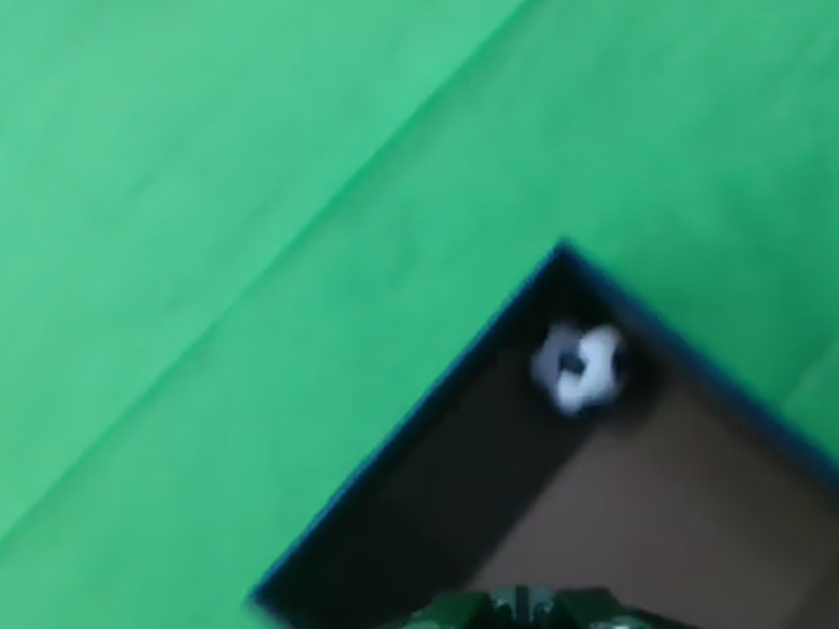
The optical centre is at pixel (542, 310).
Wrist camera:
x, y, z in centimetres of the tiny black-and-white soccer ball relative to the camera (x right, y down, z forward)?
[1.1, 1.9, 35.7]
